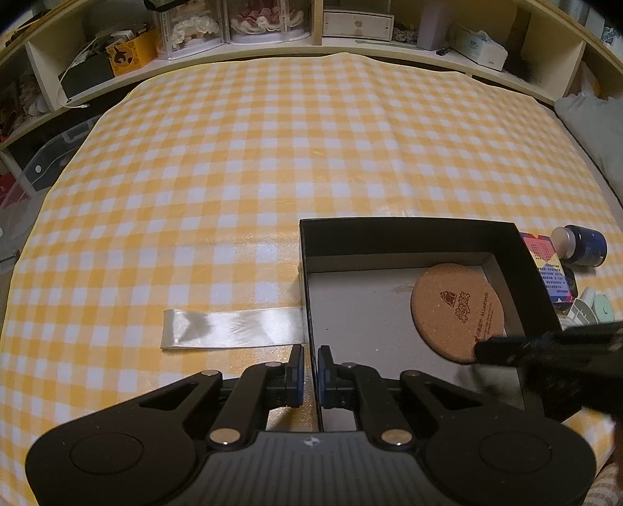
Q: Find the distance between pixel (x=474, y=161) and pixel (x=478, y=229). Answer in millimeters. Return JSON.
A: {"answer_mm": 196}
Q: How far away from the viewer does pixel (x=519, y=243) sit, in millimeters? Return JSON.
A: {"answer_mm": 207}
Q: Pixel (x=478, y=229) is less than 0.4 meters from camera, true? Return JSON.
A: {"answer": true}
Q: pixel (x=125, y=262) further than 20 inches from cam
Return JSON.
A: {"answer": false}
